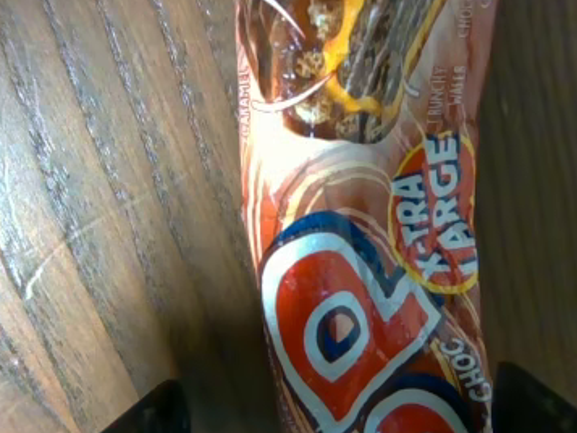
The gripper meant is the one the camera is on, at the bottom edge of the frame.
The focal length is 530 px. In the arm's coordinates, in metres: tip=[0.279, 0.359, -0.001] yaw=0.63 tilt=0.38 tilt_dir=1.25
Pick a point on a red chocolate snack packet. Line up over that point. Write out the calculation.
Red chocolate snack packet: at (366, 8)
Going straight down, the gripper lands at: (318, 417)
Error right in the picture ≈ 0.000 m
Error up in the picture ≈ 0.067 m
Picture right, in the arm's axes = (cos(yaw), sin(yaw)) = (cos(0.63), sin(0.63)) = (0.808, 0.589)
Picture up, in the arm's axes = (-sin(yaw), cos(yaw)) = (-0.589, 0.808)
Move = error right * picture right + error up * picture up = 0.000 * (0.808, 0.589) + 0.067 * (-0.589, 0.808) = (-0.039, 0.054) m
New position = tip + move = (0.279, 0.359) + (-0.039, 0.054) = (0.240, 0.413) m
Length of the move = sqrt((-0.039)^2 + 0.054^2) = 0.067 m
Lined up before moving (within 0.02 m)? 0.067 >= 0.02, so no
